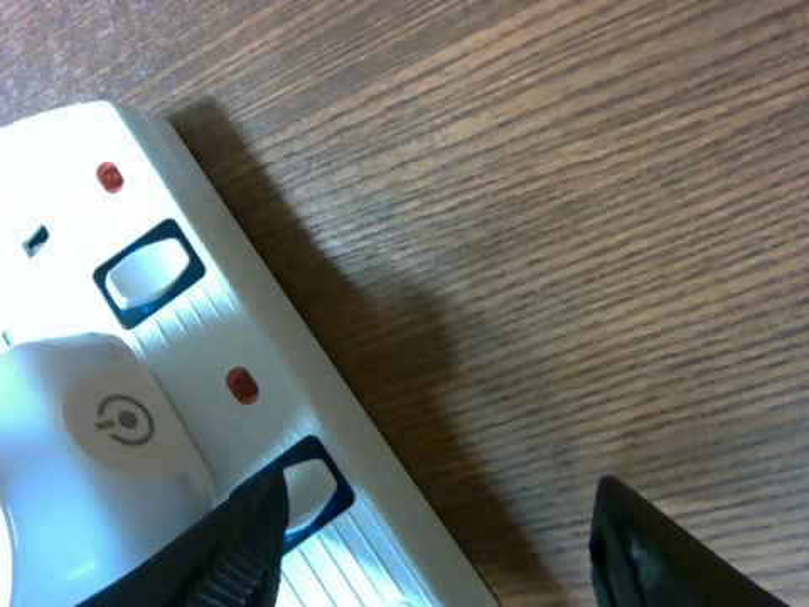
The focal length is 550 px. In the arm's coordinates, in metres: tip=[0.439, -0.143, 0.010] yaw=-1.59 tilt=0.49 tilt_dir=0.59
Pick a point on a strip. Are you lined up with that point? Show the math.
Strip: pixel (159, 186)
Where the gripper would land: (467, 465)
Offset right in the image ≈ -0.061 m
Offset up in the image ≈ 0.059 m
Image right, in the arm's axes = (cos(yaw), sin(yaw)) = (cos(-1.59), sin(-1.59)) = (-0.019, -1.000)
Image up, in the arm's axes = (-sin(yaw), cos(yaw)) = (1.000, -0.019)
Move = offset right × image right + offset up × image up = -0.061 × (-0.019, -1.000) + 0.059 × (1.000, -0.019) = (0.060, 0.060) m
Target = tip + move = (0.439, -0.143) + (0.060, 0.060) = (0.499, -0.083) m
Length of the move = √(0.060² + 0.060²) = 0.085 m
Lined up (within 0.02 m)? 0.085 ≥ 0.02, so no
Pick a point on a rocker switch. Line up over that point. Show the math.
Rocker switch: pixel (316, 486)
Where the gripper would land: (467, 465)
Offset right in the image ≈ -0.025 m
Offset up in the image ≈ 0.000 m
Image right, in the arm's axes = (cos(yaw), sin(yaw)) = (cos(-1.59), sin(-1.59)) = (-0.019, -1.000)
Image up, in the arm's axes = (-sin(yaw), cos(yaw)) = (1.000, -0.019)
Move = offset right × image right + offset up × image up = -0.025 × (-0.019, -1.000) + 0.000 × (1.000, -0.019) = (0.000, 0.025) m
Target = tip + move = (0.439, -0.143) + (0.000, 0.025) = (0.439, -0.118) m
Length of the move = √(0.000² + 0.025²) = 0.025 m
Lined up before moving (within 0.02 m)? 0.025 ≥ 0.02, so no
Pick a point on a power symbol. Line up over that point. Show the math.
Power symbol: pixel (127, 420)
Where the gripper would land: (467, 465)
Offset right in the image ≈ -0.050 m
Offset up in the image ≈ 0.015 m
Image right, in the arm's axes = (cos(yaw), sin(yaw)) = (cos(-1.59), sin(-1.59)) = (-0.019, -1.000)
Image up, in the arm's axes = (-sin(yaw), cos(yaw)) = (1.000, -0.019)
Move = offset right × image right + offset up × image up = -0.050 × (-0.019, -1.000) + 0.015 × (1.000, -0.019) = (0.016, 0.050) m
Target = tip + move = (0.439, -0.143) + (0.016, 0.050) = (0.455, -0.093) m
Length of the move = √(0.016² + 0.050²) = 0.052 m
Lined up before moving (within 0.02 m)? 0.052 ≥ 0.02, so no
